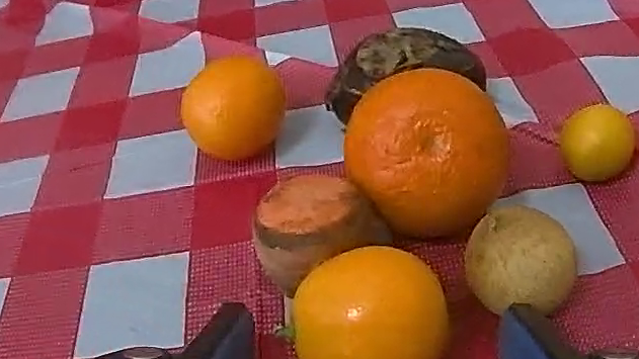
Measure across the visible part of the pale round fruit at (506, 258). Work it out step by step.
Real size ≈ 2.5 cm
Edge pixels: (463, 259), (577, 257)
Apparent size = √((577 − 463)² + (259 − 257)²) = 114 px
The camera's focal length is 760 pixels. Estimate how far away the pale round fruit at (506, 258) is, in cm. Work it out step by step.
Depth = focal length × real size / apparent size = 760 × 2.5 / 114 = 16.7 cm
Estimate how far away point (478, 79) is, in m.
0.231
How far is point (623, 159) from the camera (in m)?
0.200
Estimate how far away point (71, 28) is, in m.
0.330
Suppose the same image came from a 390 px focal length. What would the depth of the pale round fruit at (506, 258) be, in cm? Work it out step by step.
Depth = focal length × real size / apparent size = 390 × 2.5 / 114 = 8.6 cm
